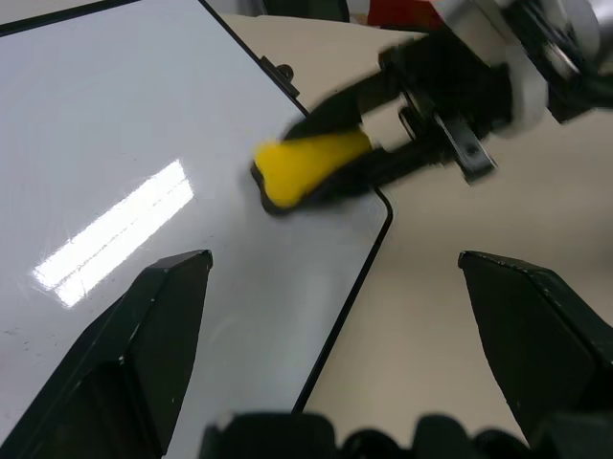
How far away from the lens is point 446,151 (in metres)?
0.17

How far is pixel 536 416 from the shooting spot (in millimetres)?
71

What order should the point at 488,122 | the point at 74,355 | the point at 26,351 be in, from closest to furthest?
the point at 74,355
the point at 26,351
the point at 488,122

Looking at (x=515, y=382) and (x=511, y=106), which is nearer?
(x=515, y=382)

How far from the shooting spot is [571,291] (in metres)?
0.07

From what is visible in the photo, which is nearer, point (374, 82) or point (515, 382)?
point (515, 382)

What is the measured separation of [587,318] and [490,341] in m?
0.03

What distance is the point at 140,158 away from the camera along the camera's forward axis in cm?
17.8

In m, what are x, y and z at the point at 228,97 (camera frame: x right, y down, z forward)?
(-0.046, -0.079, 0.221)

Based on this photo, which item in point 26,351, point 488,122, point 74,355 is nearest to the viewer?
point 74,355

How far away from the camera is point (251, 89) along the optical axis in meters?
0.23

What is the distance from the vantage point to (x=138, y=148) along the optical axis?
0.18 m

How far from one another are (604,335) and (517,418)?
0.03 metres

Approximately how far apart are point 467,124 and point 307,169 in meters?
0.08

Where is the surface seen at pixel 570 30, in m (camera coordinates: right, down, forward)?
(0.103, -0.079, 0.146)

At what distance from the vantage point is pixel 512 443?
5.5 centimetres

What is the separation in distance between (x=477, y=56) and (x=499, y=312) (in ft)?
0.39

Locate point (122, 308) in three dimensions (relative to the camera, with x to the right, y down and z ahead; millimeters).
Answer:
(-33, 14, 67)

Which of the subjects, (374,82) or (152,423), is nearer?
(152,423)

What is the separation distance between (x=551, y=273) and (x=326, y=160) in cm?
14.1

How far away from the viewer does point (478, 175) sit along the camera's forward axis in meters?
0.16

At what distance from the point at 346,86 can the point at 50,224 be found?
0.15 meters

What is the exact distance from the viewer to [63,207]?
0.490ft
